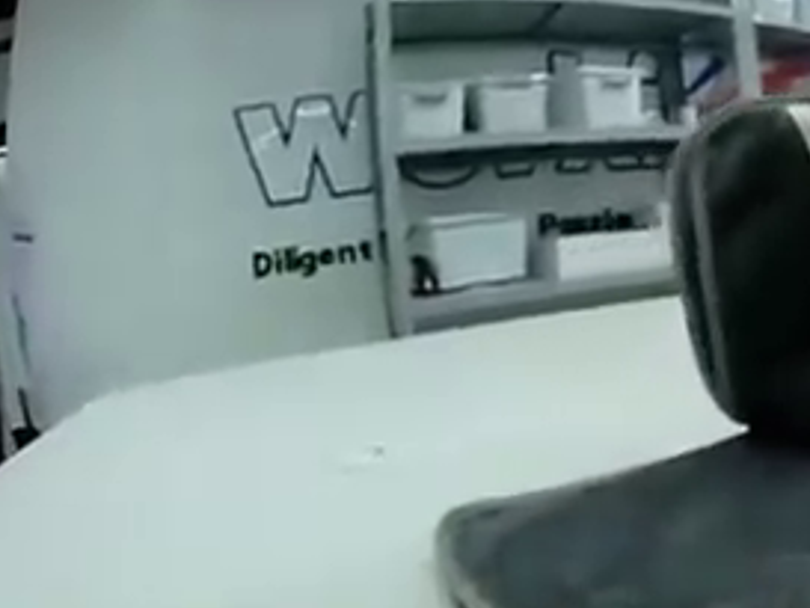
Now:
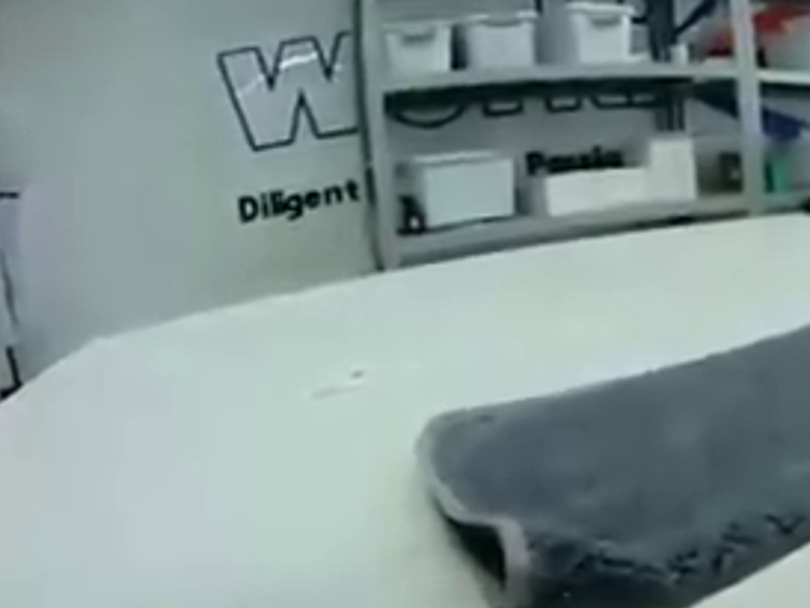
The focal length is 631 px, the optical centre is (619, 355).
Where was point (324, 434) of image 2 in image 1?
[347, 516]
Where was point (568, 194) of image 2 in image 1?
[579, 257]
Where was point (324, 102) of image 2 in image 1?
[339, 160]
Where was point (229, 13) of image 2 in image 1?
[246, 66]
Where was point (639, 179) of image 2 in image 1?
[649, 242]
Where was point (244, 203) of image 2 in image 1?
[259, 258]
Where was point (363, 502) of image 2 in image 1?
[389, 589]
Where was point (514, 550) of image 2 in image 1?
out of view
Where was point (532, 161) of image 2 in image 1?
[544, 223]
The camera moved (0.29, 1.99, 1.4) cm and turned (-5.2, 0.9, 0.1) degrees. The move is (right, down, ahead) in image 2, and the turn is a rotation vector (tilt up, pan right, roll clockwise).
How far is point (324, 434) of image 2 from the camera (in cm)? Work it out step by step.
Match in image 1: (347, 516)
Lens distortion: too large to triangulate
Depth ≈ 35.1 cm
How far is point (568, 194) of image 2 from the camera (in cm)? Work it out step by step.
Match in image 1: (579, 257)
Lens distortion: small
Without the rotation = (579, 257) rotated by (5.2, -0.9, -0.1) degrees = (568, 197)
Shift in y = 197 - 194 = 3 px, too small to triangulate
Depth ≈ 243.2 cm
